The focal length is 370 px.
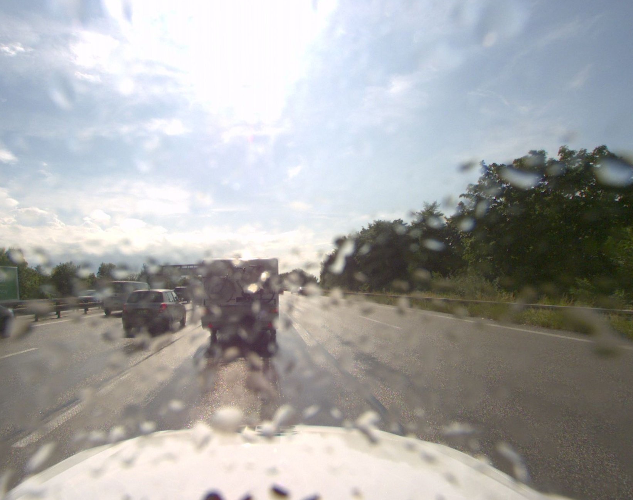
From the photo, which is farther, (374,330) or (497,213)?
(497,213)

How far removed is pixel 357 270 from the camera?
59683mm

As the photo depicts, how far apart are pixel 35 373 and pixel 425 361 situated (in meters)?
7.35

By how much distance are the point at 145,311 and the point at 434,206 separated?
115 feet

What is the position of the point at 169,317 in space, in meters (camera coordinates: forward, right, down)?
(12.24, -5.14, 2.33)

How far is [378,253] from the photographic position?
42.7 meters

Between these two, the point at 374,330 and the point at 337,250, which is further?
the point at 337,250

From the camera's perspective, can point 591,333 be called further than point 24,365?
Yes

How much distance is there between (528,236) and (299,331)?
51.0 ft

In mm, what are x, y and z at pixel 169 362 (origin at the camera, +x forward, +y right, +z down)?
(7123, -3014, 2263)

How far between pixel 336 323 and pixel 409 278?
23709mm

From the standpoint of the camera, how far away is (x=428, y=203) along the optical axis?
4158 cm

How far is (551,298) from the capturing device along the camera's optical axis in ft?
63.9

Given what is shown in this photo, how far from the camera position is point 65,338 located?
10.2 meters

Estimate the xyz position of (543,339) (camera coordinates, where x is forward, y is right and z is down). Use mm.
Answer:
(11242, 6130, 2500)

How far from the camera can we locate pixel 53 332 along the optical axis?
1164cm

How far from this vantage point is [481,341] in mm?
10374

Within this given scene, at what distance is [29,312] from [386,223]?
35.8 metres

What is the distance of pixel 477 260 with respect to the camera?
25884 mm

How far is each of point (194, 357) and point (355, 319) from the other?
1056 cm

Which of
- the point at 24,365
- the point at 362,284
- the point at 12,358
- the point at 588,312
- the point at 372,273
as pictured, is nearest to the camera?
the point at 24,365

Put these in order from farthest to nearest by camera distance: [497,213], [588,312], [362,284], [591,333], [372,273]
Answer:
1. [362,284]
2. [372,273]
3. [497,213]
4. [588,312]
5. [591,333]

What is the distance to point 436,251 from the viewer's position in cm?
3853
